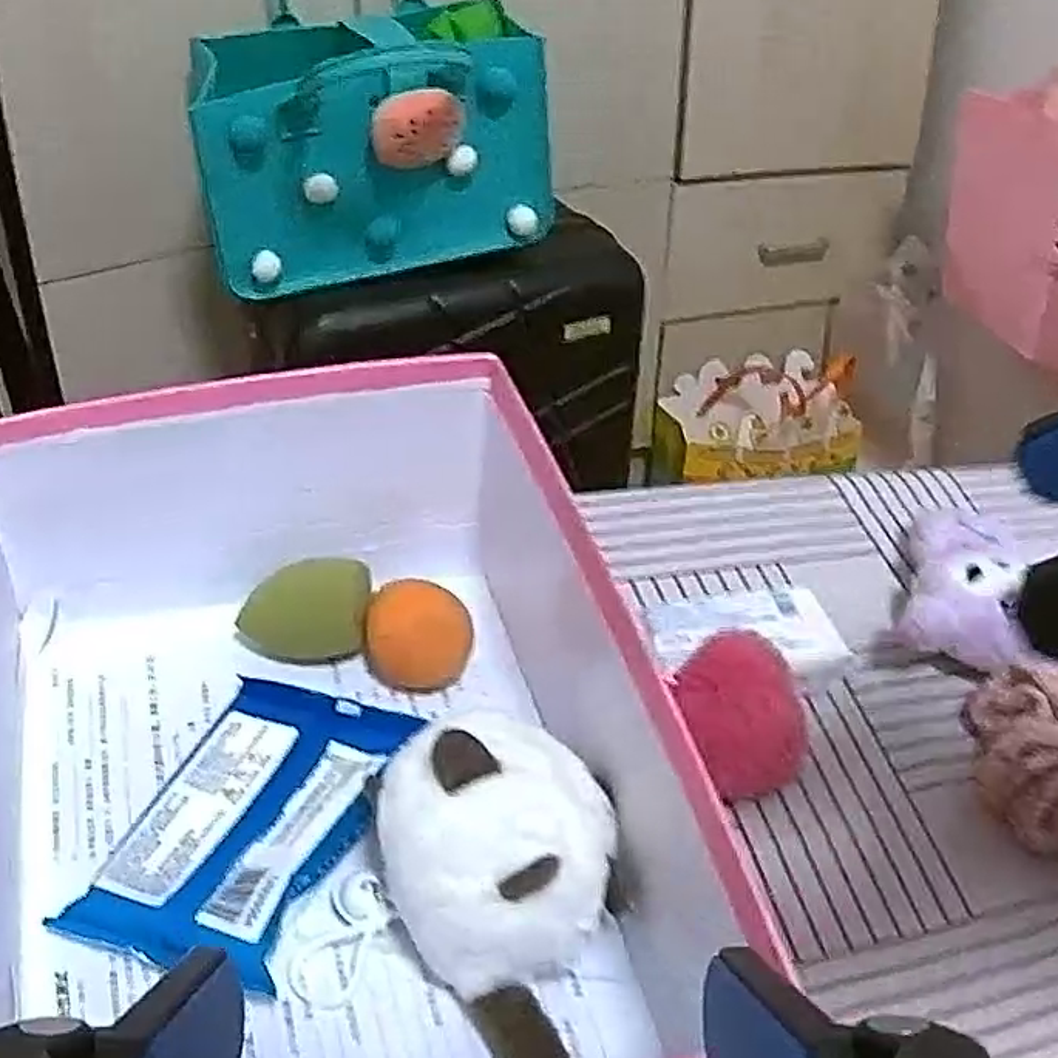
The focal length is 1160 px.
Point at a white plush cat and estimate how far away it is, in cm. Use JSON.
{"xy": [485, 854], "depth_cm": 31.2}
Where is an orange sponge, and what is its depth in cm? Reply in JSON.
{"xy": [422, 632], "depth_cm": 42.1}
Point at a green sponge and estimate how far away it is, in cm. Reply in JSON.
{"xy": [292, 612], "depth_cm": 42.9}
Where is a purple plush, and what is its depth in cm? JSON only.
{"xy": [949, 583], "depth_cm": 43.9}
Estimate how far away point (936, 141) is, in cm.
116.0
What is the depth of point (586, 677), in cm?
35.5
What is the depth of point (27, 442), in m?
0.388
